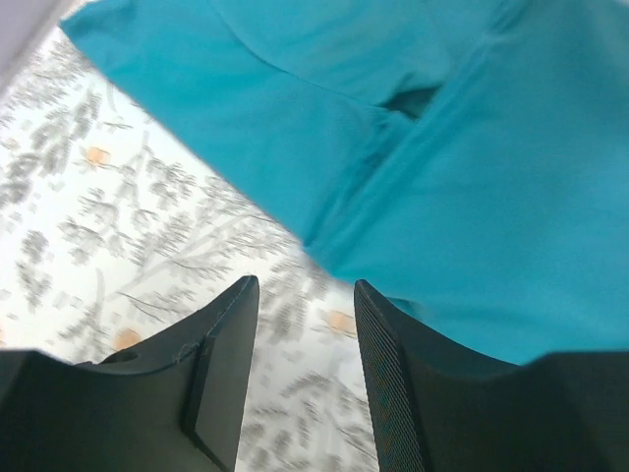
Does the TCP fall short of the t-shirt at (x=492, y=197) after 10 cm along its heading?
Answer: No
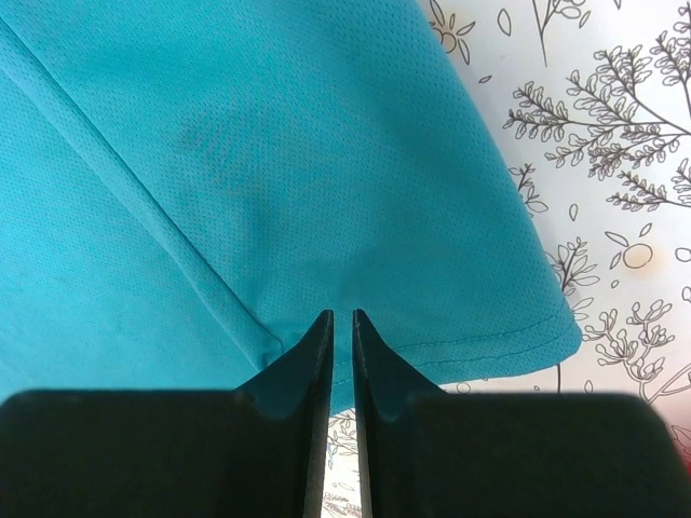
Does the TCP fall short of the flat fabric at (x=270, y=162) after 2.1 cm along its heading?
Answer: Yes
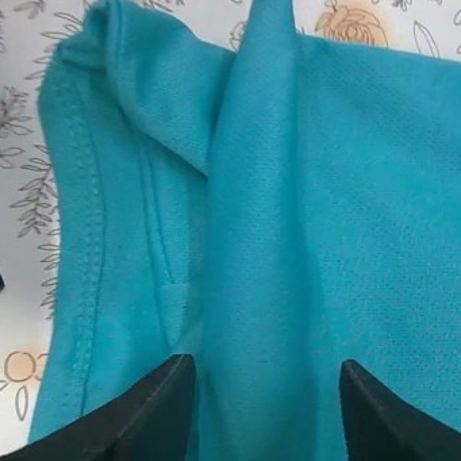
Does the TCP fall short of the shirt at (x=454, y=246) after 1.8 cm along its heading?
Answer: Yes
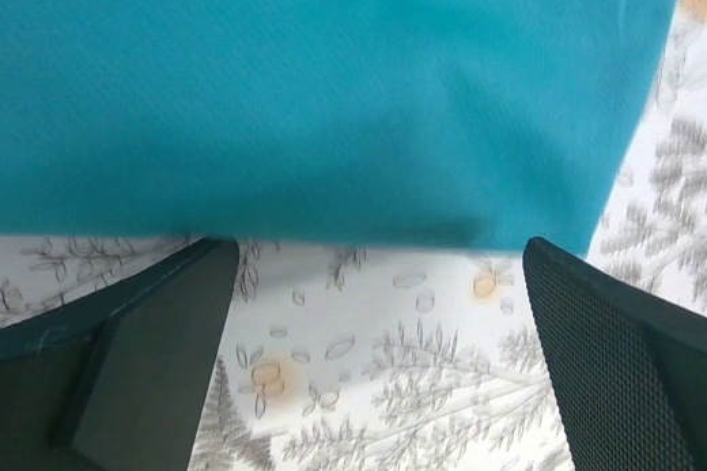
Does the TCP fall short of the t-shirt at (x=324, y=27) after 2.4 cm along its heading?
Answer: Yes
